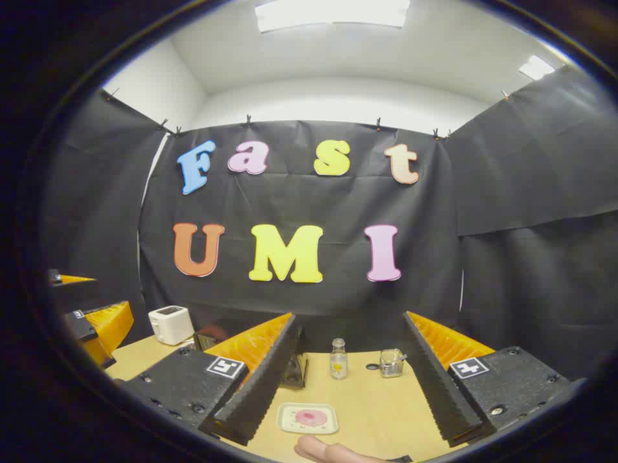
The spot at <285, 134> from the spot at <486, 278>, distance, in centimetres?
139.3 centimetres

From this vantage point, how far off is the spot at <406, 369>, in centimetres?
55.2 centimetres

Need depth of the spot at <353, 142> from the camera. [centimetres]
107.2 centimetres

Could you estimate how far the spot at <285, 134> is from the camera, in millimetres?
1103 millimetres

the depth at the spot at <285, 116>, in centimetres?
115.7 centimetres

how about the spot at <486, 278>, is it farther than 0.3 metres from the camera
Yes

